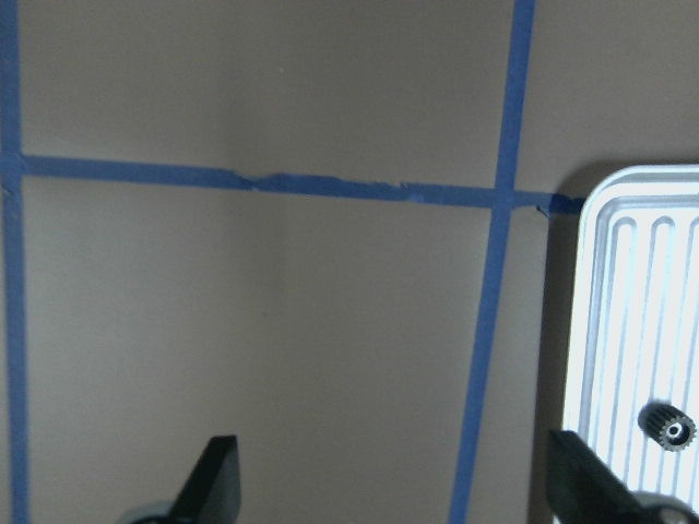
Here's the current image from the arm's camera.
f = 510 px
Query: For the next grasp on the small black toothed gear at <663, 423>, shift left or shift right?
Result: Right, no doubt.
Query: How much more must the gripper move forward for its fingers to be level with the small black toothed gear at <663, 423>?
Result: 10.8cm forward.
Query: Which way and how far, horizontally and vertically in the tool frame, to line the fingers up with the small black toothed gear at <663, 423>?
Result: It's 15.5cm right and 4.1cm down in the gripper's frame.
